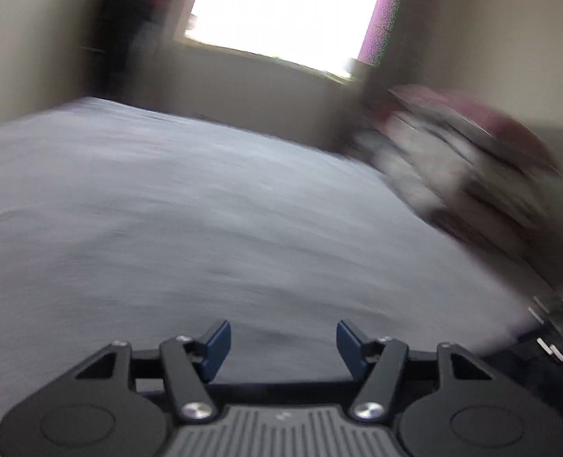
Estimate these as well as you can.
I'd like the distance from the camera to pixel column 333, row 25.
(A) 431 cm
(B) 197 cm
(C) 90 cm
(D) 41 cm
B

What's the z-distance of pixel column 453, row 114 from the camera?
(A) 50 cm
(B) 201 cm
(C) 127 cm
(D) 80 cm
D

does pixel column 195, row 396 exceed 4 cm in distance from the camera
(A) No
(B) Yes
B

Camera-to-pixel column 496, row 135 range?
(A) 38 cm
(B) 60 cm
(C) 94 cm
B

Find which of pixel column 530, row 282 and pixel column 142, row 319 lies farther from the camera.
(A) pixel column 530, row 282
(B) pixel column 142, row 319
A

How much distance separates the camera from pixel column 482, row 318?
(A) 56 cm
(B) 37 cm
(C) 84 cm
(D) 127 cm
B

